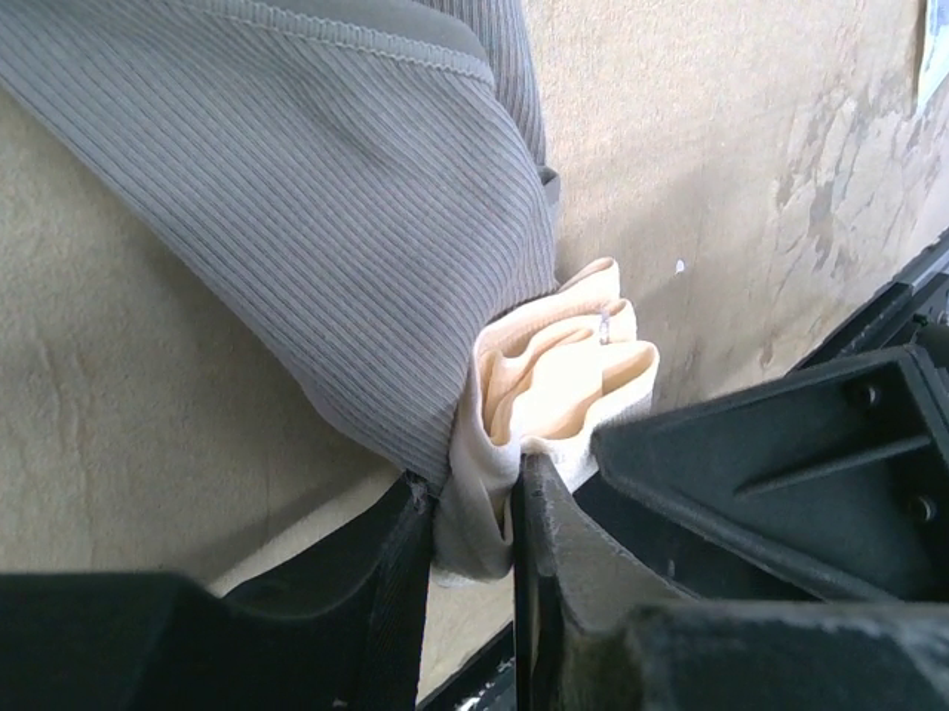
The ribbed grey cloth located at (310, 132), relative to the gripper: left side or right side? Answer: left
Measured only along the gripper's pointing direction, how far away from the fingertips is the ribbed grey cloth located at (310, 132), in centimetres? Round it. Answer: 2
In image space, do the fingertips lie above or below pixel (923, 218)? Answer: below
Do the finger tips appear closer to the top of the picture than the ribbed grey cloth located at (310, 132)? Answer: no
